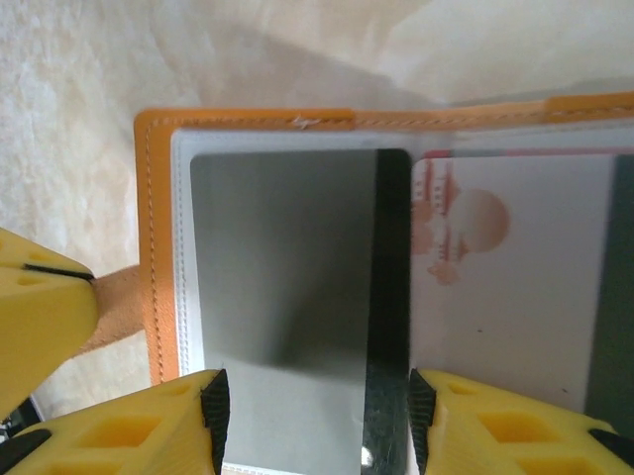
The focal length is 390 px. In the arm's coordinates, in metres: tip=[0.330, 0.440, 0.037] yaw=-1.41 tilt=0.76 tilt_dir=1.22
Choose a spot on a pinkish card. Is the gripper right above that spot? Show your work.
Pinkish card: pixel (495, 277)
Spot straight below the gripper: (332, 381)
Offset right in the picture ≈ 0.035 m
Offset up in the picture ≈ 0.030 m
Picture right, in the arm's axes = (cos(yaw), sin(yaw)) = (cos(-1.41), sin(-1.41)) = (0.160, -0.987)
Picture up, in the arm's axes = (-sin(yaw), cos(yaw)) = (0.987, 0.160)
Move = offset right × picture right + offset up × picture up = 0.035 × (0.160, -0.987) + 0.030 × (0.987, 0.160) = (0.035, -0.030) m
Goal = tip + move = (0.330, 0.440) + (0.035, -0.030) = (0.365, 0.410) m
Length of the move = √(0.035² + (-0.030)²) = 0.046 m
Lined up (within 0.02 m)? 0.046 ≥ 0.02, so no
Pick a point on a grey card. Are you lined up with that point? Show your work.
Grey card: pixel (287, 297)
Spot straight below the gripper: (332, 381)
Offset right in the picture ≈ -0.011 m
Offset up in the picture ≈ 0.021 m
Picture right, in the arm's axes = (cos(yaw), sin(yaw)) = (cos(-1.41), sin(-1.41)) = (0.160, -0.987)
Picture up, in the arm's axes = (-sin(yaw), cos(yaw)) = (0.987, 0.160)
Move = offset right × picture right + offset up × picture up = -0.011 × (0.160, -0.987) + 0.021 × (0.987, 0.160) = (0.019, 0.014) m
Goal = tip + move = (0.330, 0.440) + (0.019, 0.014) = (0.349, 0.454) m
Length of the move = √(0.019² + 0.014²) = 0.024 m
Lined up (within 0.02 m)? 0.024 ≥ 0.02, so no
